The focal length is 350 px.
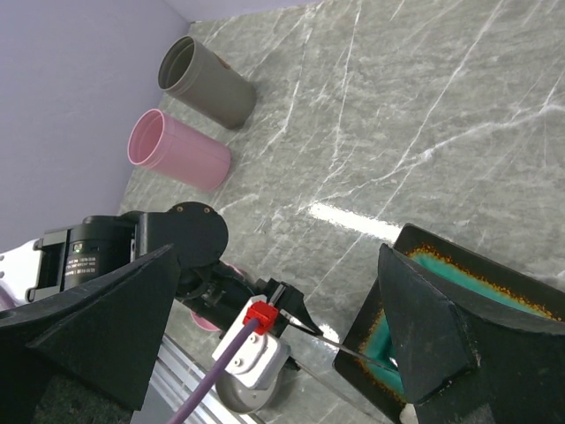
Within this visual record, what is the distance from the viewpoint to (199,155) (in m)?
0.629

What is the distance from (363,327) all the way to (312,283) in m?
0.107

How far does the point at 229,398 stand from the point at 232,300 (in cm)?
26.3

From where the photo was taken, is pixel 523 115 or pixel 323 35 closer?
pixel 523 115

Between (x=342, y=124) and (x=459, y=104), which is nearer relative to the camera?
(x=459, y=104)

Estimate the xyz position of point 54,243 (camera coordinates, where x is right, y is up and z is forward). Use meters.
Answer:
(-0.208, -0.029, 0.304)

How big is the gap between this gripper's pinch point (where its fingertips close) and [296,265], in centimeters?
39.4

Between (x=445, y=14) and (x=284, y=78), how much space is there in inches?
11.34

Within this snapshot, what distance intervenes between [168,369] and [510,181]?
633 mm

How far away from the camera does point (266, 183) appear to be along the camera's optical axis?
617 mm

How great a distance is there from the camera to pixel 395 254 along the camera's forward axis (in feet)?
0.419

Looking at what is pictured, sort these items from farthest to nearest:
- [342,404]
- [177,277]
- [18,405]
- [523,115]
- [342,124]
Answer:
[342,124], [342,404], [523,115], [177,277], [18,405]

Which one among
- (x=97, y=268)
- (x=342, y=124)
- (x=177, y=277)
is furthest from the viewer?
(x=342, y=124)

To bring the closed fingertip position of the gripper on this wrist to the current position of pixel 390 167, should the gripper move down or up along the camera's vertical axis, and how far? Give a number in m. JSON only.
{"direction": "up", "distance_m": 0.078}

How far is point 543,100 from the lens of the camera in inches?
15.57

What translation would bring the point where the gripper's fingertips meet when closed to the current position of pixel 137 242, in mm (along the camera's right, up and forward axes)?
(-112, -7, 119)

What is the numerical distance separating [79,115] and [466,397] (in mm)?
959

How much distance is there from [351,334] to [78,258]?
1.036ft

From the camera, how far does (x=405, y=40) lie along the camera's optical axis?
0.525 metres

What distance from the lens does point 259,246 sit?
58.9cm

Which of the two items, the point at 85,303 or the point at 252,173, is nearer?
the point at 85,303

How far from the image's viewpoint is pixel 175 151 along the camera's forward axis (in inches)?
23.39

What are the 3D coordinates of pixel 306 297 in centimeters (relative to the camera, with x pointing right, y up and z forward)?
(2.6, -12.8, 51.0)

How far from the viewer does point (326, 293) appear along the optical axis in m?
0.494

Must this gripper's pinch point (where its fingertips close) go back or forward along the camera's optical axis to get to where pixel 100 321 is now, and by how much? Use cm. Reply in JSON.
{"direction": "back", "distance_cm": 6.1}

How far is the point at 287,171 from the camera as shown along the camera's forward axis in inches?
23.45

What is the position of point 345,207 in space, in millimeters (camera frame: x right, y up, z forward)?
(83, 4, 511)
